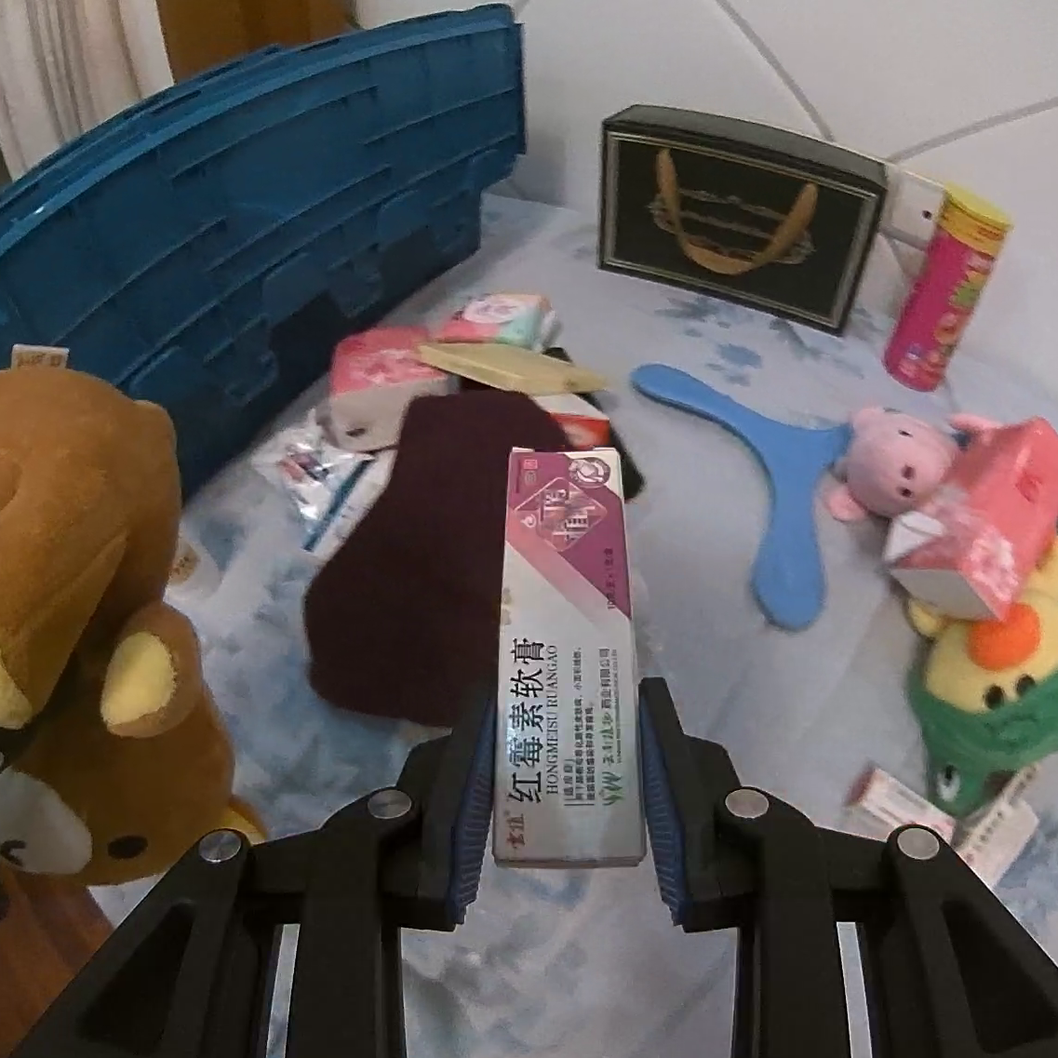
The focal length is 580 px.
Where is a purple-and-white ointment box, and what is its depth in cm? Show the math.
Location: (567, 654)
Edge pixels: (497, 658), (636, 658)
Span in the image = 636 - 497 = 139 px
Actual span: about 3.0 cm
Depth = focal length * actual span / span in the image = 580 * 3.0 / 139 = 12.5 cm
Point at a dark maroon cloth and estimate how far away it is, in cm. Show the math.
Location: (432, 561)
Edge pixels: (372, 716), (490, 387)
Span in the image = sqrt((490 - 372)^2 + (716 - 387)^2) = 350 px
Actual span: about 19.6 cm
Depth = focal length * actual span / span in the image = 580 * 19.6 / 350 = 32.5 cm
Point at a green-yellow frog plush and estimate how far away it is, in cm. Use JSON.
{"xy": [1009, 701], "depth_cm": 23.2}
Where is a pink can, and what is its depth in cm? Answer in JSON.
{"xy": [944, 301], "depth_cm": 40.3}
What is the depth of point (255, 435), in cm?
45.0
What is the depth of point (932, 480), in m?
0.306
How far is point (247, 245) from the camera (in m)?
0.301
